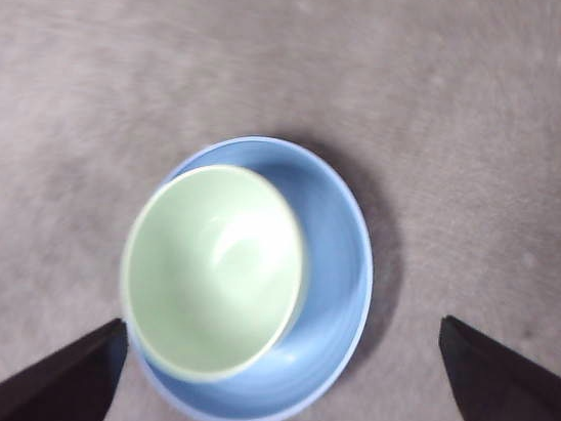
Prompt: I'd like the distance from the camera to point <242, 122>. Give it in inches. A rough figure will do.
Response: 15 inches

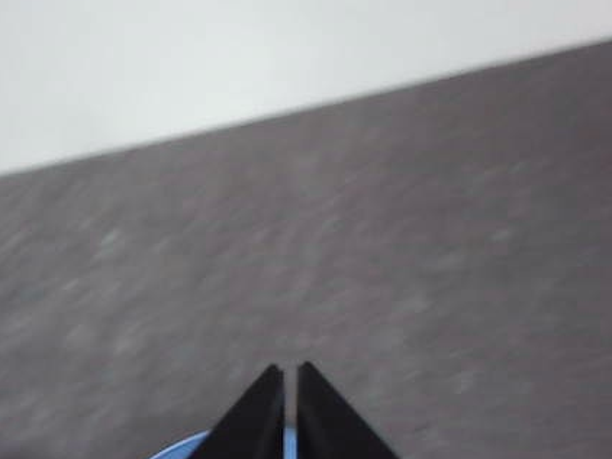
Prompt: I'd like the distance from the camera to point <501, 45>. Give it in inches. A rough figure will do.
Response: 27 inches

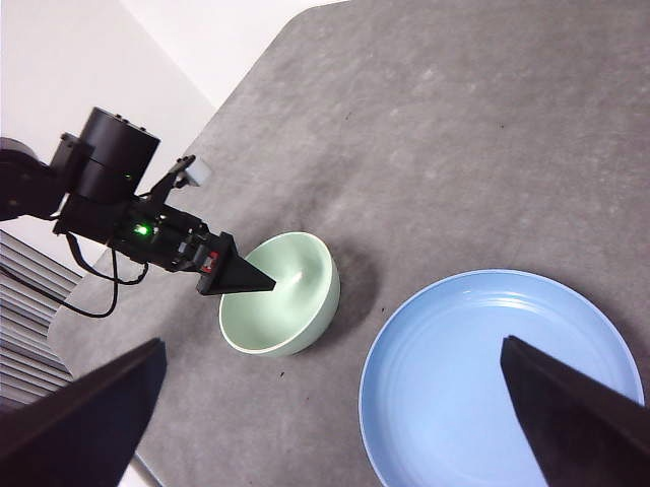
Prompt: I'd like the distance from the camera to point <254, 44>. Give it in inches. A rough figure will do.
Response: 41 inches

